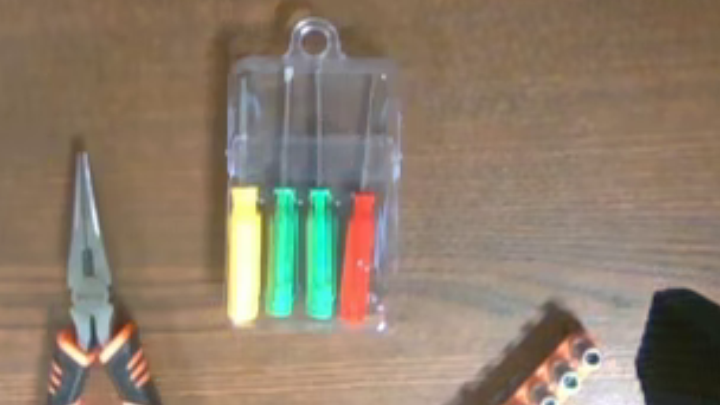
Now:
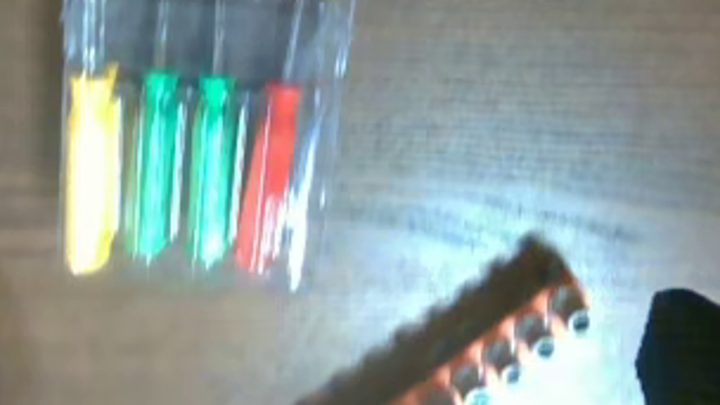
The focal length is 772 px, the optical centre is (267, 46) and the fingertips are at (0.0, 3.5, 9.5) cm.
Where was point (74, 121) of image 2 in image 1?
[233, 219]
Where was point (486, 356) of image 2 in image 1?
[530, 394]
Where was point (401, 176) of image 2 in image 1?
[450, 261]
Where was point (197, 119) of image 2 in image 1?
[309, 217]
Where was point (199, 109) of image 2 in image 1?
[309, 210]
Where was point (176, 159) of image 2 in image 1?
[296, 245]
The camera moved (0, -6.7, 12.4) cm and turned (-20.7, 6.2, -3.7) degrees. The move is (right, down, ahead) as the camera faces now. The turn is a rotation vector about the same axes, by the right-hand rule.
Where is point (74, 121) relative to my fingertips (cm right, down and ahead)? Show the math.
Same point in image 1: (233, 219)
Lens distortion: small
Without the rotation = (233, 219) rotated by (20.7, -6.2, 3.7) degrees = (147, -68)
Shift in y = -68 - 121 = -189 px
Pixels from centre = -68 - 46 = -114 px
Depth = (focal length * move down - pixels from centre * move ahead) / shift = (772 * (-6.7) - (-114) * 12.4) / (-189) = (-5172.4 - (-1413.6)) / (-189) = -3758.8 / (-189) = 19.9 cm
Right of the camera = (x - centre x) * depth / focal length = (74 - 267) * 19.9 / 772 = -5.0 cm
Down from the camera = (y - centre y) * depth / focal length = (121 - 46) * 19.9 / 772 = 1.9 cm
From the fingertips = (right, down, depth) - fingertips = (-5.0, 1.9, 19.9) - (0.0, 3.5, 9.5) = (-5.0, -1.6, 10.4) cm
Between the fingers? no
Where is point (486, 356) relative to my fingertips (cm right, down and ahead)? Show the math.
Same point in image 1: (530, 394)
Lens distortion: small
Without the rotation = (530, 394) rotated by (20.7, -6.2, 3.7) degrees = (409, 101)
Shift in y = 101 - 356 = -255 px
Pixels from centre = 101 - 46 = 55 px
Depth = (focal length * move down - pixels from centre * move ahead) / shift = (772 * (-6.7) - 55 * 12.4) / (-255) = (-5172.4 - 682) / (-255) = -5854.4 / (-255) = 23.0 cm
Right of the camera = (x - centre x) * depth / focal length = (486 - 267) * 23.0 / 772 = 6.5 cm
Down from the camera = (y - centre y) * depth / focal length = (356 - 46) * 23.0 / 772 = 9.2 cm
From the fingertips = (right, down, depth) - fingertips = (6.5, 9.2, 23.0) - (0.0, 3.5, 9.5) = (6.5, 5.7, 13.5) cm
Between the fingers? no
